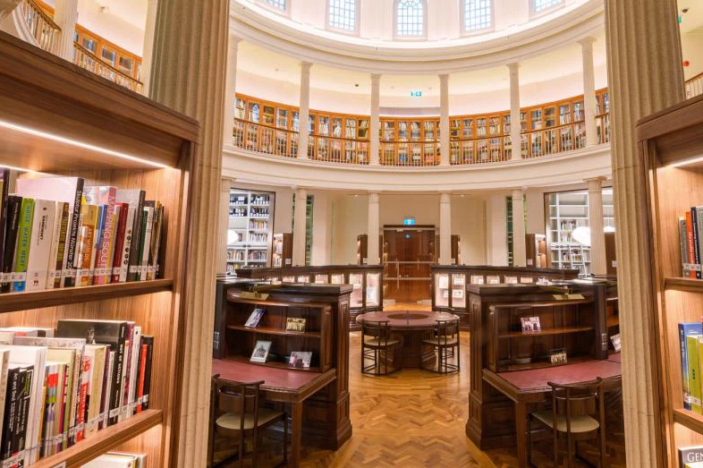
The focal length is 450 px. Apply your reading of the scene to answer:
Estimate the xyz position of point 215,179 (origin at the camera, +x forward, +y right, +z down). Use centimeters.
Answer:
(283, -80, -35)

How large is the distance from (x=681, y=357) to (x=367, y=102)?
15001mm

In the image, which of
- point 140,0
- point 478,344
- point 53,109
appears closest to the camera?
point 53,109

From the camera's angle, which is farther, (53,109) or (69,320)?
(69,320)

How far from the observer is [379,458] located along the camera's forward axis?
441 centimetres

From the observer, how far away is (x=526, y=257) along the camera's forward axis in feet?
41.4

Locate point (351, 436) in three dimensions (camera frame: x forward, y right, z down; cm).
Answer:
(492, 6, 209)

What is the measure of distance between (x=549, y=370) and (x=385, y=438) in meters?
1.84

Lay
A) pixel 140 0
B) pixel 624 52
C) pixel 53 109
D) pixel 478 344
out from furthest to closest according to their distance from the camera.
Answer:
pixel 140 0
pixel 478 344
pixel 624 52
pixel 53 109

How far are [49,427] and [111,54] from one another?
12240 mm

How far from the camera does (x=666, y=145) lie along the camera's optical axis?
63.3 inches

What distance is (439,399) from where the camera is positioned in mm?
5890

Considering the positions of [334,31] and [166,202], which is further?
[334,31]

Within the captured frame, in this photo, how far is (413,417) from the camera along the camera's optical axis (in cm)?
533

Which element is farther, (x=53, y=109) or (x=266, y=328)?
(x=266, y=328)

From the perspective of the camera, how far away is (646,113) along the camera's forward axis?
7.63 ft

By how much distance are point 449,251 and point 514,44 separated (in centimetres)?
560

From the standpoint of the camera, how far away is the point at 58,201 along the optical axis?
1561 millimetres

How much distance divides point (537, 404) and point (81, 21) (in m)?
12.2

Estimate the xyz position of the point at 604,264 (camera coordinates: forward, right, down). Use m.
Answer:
(9.60, 5.82, 0.70)

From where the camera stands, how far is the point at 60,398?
157cm

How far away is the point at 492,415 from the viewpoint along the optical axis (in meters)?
4.55

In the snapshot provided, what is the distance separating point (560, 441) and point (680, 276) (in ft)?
11.0
